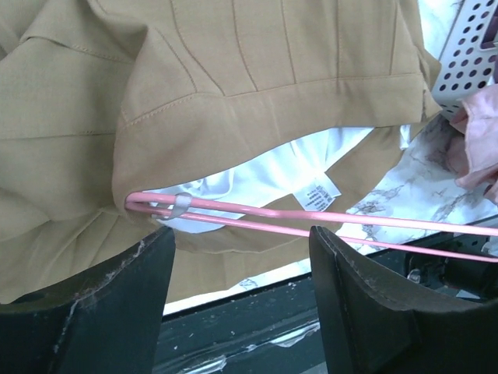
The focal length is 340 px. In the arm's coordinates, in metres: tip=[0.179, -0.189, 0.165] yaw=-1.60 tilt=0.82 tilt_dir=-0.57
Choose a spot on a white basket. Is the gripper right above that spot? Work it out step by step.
White basket: at (466, 60)
Going straight down, the gripper lands at: (207, 211)
Gap right in the image ≈ 0.338 m
Gap up in the image ≈ 0.119 m
Image right, in the arm's axes = (cos(yaw), sin(yaw)) = (cos(-1.60), sin(-1.60)) = (-0.029, -1.000)
Image up, in the arm's axes = (-sin(yaw), cos(yaw)) = (1.000, -0.029)
Move = gap right × image right + gap up × image up = 0.338 × (-0.029, -1.000) + 0.119 × (1.000, -0.029) = (0.109, -0.341) m
New position = tip + move = (0.179, -0.189) + (0.109, -0.341) = (0.288, -0.530) m
Length of the move = √(0.109² + (-0.341)²) = 0.358 m
Lined up (within 0.02 m)? 0.358 ≥ 0.02, so no
